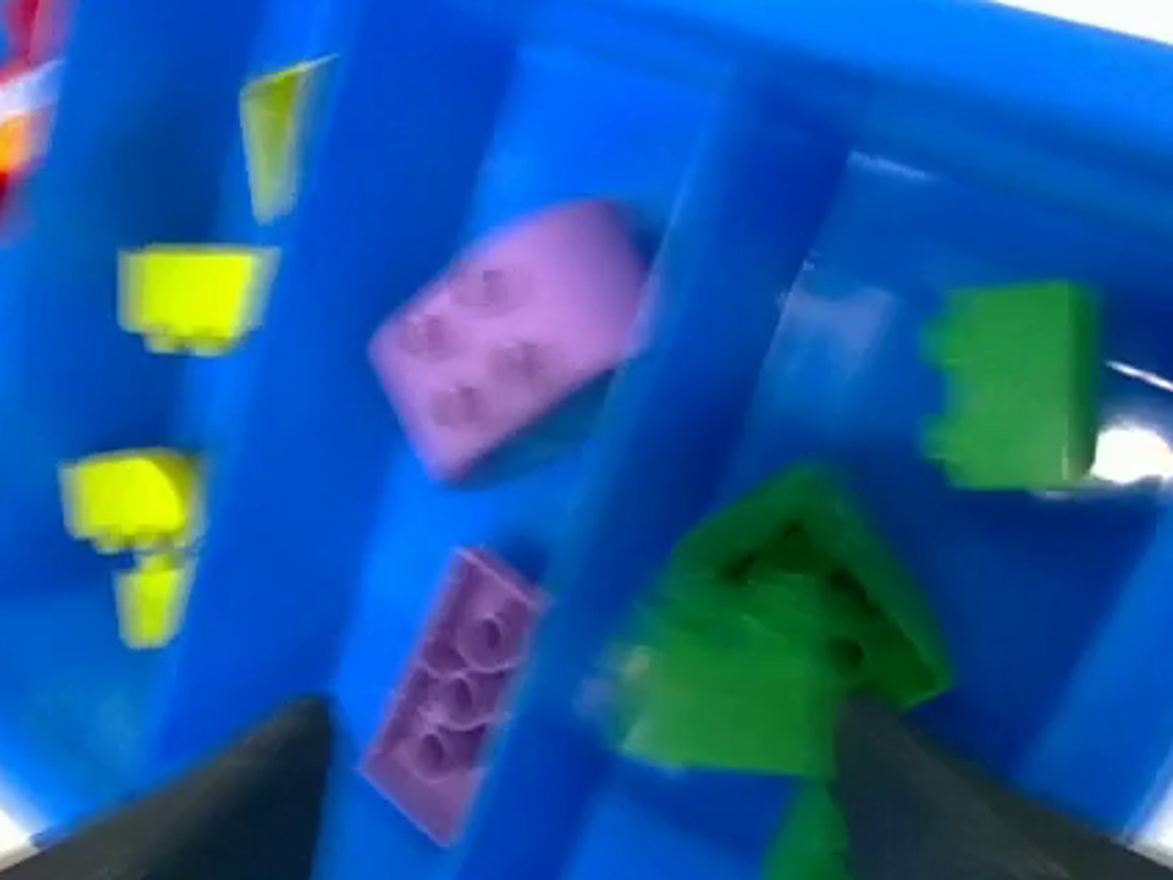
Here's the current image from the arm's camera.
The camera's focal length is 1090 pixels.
To push the purple brick near (531,318) away from the green brick near (1014,346), which side of the purple brick near (531,318) does my hand go on, left or right, from the camera's view?
right

If the purple brick near (531,318) started tipping sideways toward the green brick near (1014,346), which side of the purple brick near (531,318), right or left as the camera sees it, would need a brace?
right

